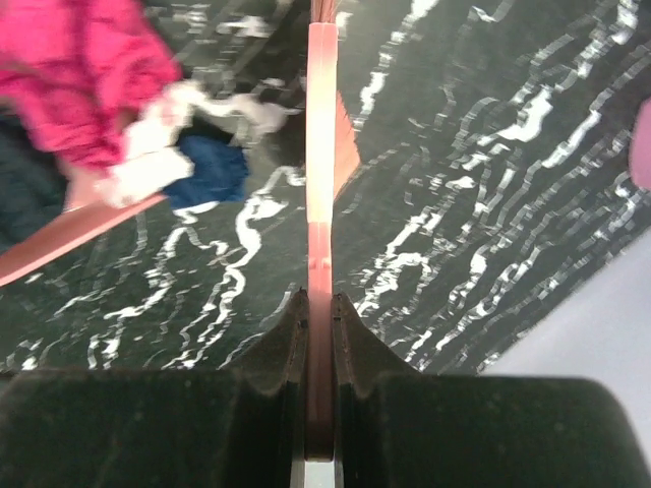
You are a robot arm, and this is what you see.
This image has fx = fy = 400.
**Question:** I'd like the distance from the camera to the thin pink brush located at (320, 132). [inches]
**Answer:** Looks like 5.1 in.

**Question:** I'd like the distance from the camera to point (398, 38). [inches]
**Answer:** Looks like 8.8 in.

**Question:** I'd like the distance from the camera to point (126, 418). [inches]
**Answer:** Looks like 1.2 in.

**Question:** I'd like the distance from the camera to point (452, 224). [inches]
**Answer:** Looks like 13.0 in.

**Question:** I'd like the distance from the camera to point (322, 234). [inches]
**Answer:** Looks like 5.5 in.

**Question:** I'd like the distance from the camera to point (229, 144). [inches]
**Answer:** Looks like 9.1 in.

